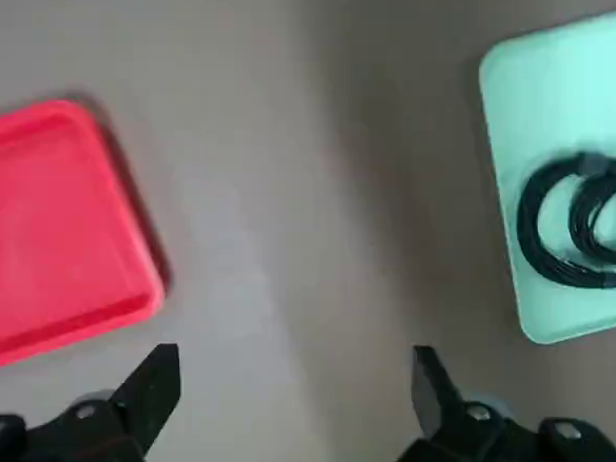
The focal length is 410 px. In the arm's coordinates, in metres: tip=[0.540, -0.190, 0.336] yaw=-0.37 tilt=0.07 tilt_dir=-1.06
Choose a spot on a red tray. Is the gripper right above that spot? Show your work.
Red tray: pixel (69, 271)
Spot straight below the gripper: (302, 214)
Error right in the image ≈ -0.282 m
Error up in the image ≈ -0.067 m
Image right, in the arm's axes = (cos(yaw), sin(yaw)) = (cos(-0.37), sin(-0.37)) = (0.932, -0.362)
Image up, in the arm's axes = (-sin(yaw), cos(yaw)) = (0.362, 0.932)
Move = error right × image right + error up × image up = -0.282 × (0.932, -0.362) + (-0.067) × (0.362, 0.932) = (-0.287, 0.040) m
New position = tip + move = (0.540, -0.190) + (-0.287, 0.040) = (0.253, -0.150) m
Distance to move = √((-0.287)² + 0.040²) = 0.290 m
Lined up (within 0.02 m)? 0.290 ≥ 0.02, so no
